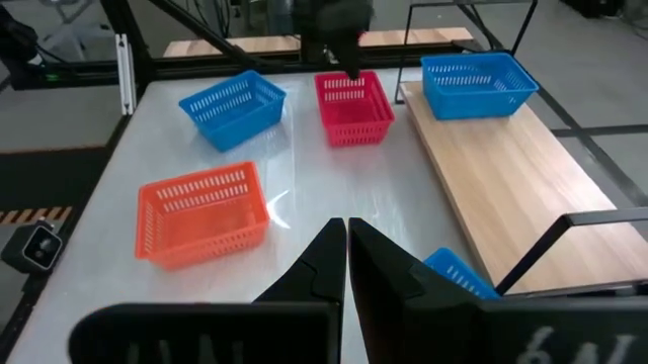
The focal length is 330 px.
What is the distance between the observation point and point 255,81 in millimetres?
616

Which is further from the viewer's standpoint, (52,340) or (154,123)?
(154,123)

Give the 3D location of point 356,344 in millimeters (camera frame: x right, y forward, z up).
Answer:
(35, 349, -173)

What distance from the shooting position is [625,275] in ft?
1.186

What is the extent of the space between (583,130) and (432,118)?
1872 mm

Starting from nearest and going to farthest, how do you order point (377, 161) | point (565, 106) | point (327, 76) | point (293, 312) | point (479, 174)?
point (293, 312), point (479, 174), point (377, 161), point (327, 76), point (565, 106)

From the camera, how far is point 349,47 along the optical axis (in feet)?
1.274

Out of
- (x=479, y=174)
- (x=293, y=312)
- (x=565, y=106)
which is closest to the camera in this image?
(x=293, y=312)

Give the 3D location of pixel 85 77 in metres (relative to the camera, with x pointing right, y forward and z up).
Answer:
(-0.506, 0.696, 0.222)

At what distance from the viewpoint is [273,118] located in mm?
584

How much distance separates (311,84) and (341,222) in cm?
62.1

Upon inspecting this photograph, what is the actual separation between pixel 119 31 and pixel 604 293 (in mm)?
849

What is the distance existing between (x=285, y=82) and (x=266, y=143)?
0.626 feet

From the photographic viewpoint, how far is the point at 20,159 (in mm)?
1757

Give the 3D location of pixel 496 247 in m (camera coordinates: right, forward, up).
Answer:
(0.200, 0.381, -0.076)

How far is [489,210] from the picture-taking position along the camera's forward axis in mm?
416

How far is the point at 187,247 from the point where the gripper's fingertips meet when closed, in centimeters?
32.2

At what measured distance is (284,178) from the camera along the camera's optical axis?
0.509m

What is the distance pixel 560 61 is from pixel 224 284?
290.3cm

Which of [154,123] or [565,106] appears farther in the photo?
[565,106]

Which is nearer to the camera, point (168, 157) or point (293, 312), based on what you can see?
point (293, 312)

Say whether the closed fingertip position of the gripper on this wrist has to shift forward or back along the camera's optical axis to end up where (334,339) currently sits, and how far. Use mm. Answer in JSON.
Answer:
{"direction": "back", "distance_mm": 73}

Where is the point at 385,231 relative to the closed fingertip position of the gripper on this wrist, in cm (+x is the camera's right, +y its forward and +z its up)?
(7.2, 33.4, -4.8)

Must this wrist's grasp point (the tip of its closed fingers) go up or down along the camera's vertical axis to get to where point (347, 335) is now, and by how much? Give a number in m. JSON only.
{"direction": "down", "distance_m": 0.147}

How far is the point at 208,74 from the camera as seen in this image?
707mm

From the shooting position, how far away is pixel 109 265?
414 mm

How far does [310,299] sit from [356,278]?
3.5 cm
